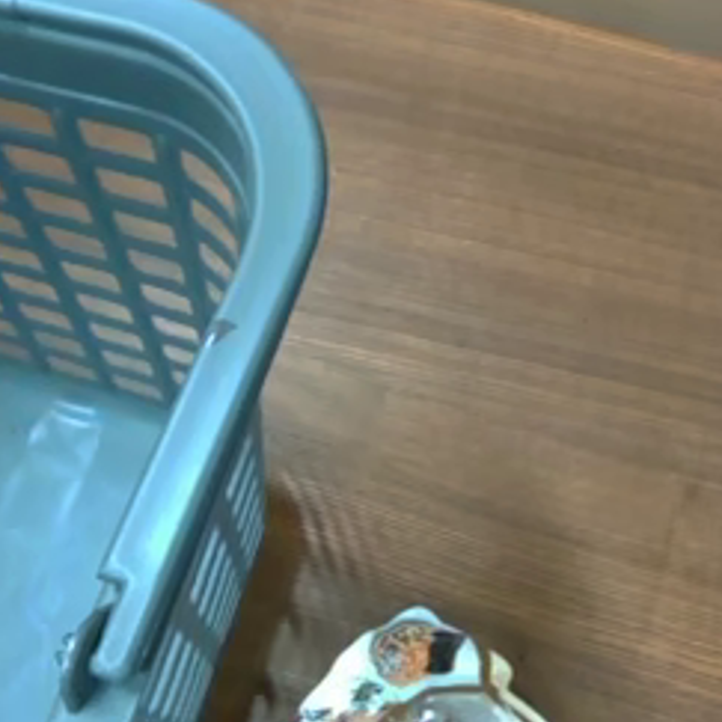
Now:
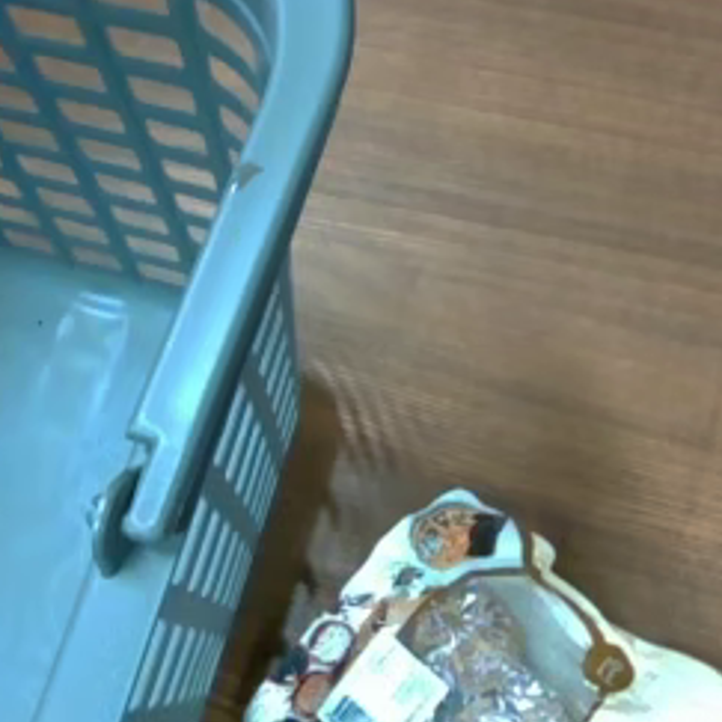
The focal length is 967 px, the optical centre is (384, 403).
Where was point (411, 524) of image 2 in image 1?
[371, 640]
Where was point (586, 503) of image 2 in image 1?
[543, 621]
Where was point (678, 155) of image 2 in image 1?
[635, 285]
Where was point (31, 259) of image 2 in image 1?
[8, 366]
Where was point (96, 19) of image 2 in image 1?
[87, 161]
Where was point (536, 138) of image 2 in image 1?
[501, 263]
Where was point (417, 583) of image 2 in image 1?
[376, 699]
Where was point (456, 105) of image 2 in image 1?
[425, 230]
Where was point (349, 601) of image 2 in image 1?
[307, 716]
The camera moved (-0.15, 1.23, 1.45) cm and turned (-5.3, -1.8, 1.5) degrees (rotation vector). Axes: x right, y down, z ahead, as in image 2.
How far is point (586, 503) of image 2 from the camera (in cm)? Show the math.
Match in image 1: (543, 621)
Lens distortion: small
Corrected for the turn = (543, 621) rotated by (5.3, 1.8, -1.5) degrees = (576, 525)
Parallax in y = 525 − 503 = 22 px
Pixels from centre = 525 − 403 = 122 px
Depth = (focal length × move down − pixels from centre × move ahead) / parallax = (967 × 1.23 − 122 × 1.45) / 22 = (1189.41 − 176.9) / 22 = 1012.51 / 22 = 46.0 cm
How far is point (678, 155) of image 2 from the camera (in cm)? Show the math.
Match in image 1: (635, 285)
Lens distortion: small
Corrected for the turn = (635, 285) rotated by (5.3, 1.8, -1.5) degrees = (668, 184)
Parallax in y = 184 − 155 = 29 px
Pixels from centre = 184 − 403 = -219 px
Depth = (focal length × move down − pixels from centre × move ahead) / parallax = (967 × 1.23 − (-219) × 1.45) / 29 = (1189.41 − (-317.55)) / 29 = 1506.96 / 29 = 52.0 cm
